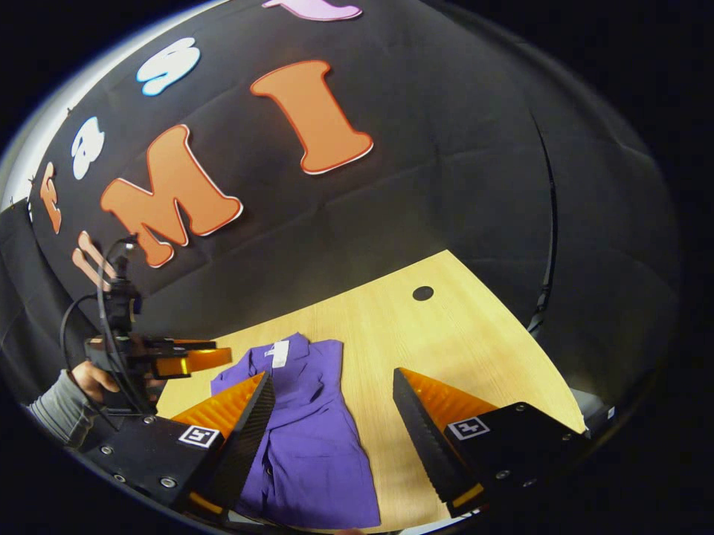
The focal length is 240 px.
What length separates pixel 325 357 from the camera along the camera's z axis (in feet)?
1.683

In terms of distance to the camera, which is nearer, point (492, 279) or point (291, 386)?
point (291, 386)

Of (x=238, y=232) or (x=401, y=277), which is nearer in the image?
(x=238, y=232)

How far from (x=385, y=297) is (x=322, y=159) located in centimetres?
42.7

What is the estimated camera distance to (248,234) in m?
0.530

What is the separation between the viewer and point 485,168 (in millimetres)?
516

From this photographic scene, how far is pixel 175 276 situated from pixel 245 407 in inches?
26.37

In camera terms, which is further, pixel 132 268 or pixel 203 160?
pixel 132 268

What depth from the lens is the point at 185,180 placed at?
1.290 ft

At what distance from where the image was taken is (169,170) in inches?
14.40

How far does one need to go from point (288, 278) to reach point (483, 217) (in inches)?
23.44

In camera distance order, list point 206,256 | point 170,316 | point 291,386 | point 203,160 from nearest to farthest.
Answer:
point 203,160 < point 291,386 < point 206,256 < point 170,316

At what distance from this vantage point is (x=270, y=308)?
0.729m

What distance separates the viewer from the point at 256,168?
0.427 m

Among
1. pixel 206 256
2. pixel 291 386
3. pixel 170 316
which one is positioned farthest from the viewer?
pixel 170 316

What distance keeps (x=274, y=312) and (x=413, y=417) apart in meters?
0.720

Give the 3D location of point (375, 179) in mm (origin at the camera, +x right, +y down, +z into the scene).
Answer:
(48, -225, 507)

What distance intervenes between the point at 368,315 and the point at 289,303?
27.0 centimetres

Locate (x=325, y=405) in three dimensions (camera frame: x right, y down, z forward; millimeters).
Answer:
(-52, 301, 387)

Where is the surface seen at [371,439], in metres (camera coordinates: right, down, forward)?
(0.038, 0.324, 0.302)

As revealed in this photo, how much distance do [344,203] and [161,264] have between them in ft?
1.809

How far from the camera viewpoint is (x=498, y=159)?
497 millimetres

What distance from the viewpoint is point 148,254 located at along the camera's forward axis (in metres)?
0.480
